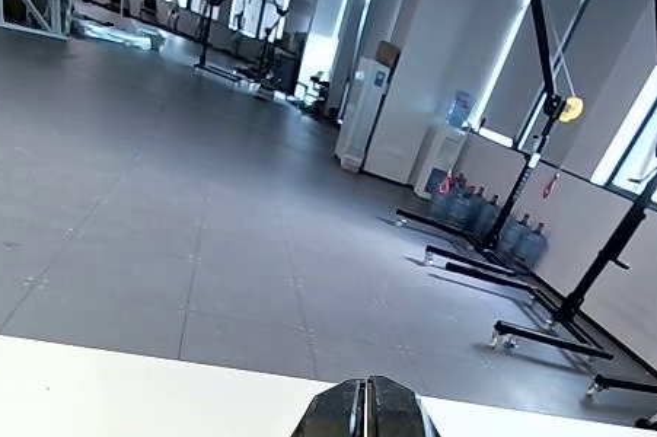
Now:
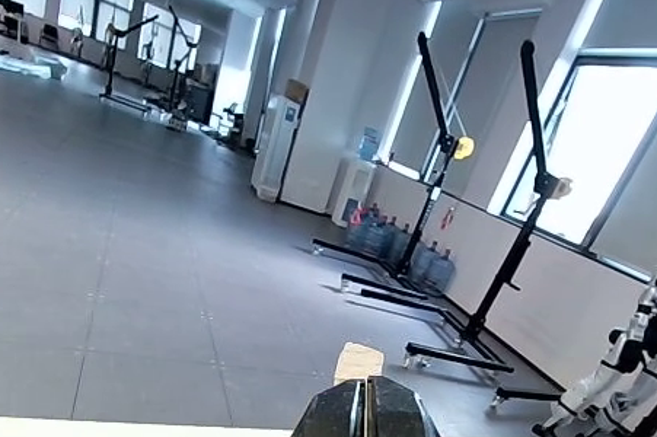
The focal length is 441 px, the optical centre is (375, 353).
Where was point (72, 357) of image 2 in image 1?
[175, 316]
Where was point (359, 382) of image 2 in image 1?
on the gripper
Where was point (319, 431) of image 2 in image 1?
on the gripper
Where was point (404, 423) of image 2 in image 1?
on the gripper
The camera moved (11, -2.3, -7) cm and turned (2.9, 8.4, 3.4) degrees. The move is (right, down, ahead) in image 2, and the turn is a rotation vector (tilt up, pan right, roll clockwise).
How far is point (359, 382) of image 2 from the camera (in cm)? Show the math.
In image 1: it moves with the camera, so can't triangulate
Depth by eye ≈ 9.5 cm
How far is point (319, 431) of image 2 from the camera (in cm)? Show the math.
In image 1: it moves with the camera, so can't triangulate
Depth by eye ≈ 7.4 cm
